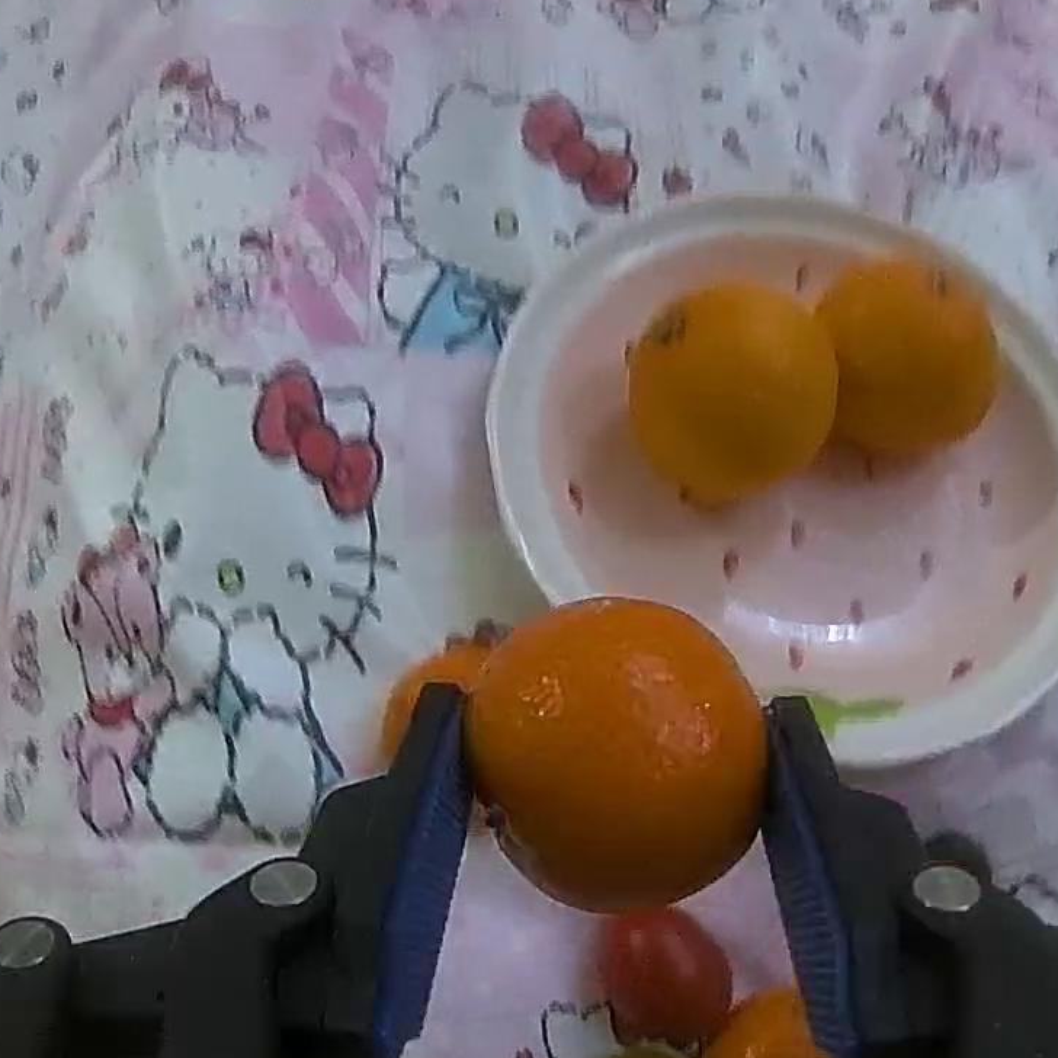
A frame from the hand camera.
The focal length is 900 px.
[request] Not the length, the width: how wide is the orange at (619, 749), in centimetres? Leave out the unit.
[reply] 3.5
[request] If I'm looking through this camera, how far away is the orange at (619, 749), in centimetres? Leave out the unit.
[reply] 10.1
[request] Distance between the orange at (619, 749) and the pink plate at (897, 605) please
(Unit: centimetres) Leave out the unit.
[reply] 18.3
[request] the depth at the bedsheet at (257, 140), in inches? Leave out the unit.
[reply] 11.6
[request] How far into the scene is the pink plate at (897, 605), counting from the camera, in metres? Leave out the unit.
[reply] 0.262
